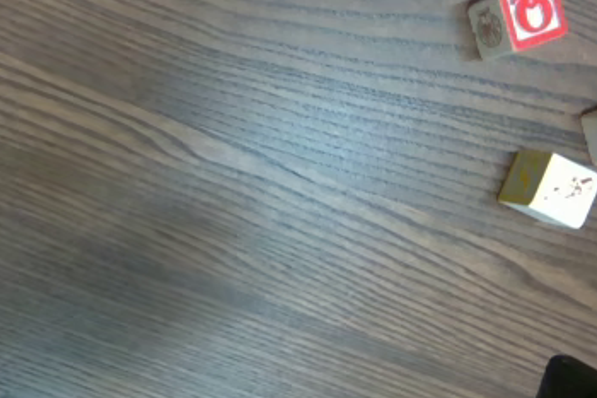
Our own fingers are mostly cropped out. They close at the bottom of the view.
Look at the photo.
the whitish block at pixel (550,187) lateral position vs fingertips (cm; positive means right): 15
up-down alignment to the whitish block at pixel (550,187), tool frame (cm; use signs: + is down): 5
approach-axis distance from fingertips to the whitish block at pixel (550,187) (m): 0.17
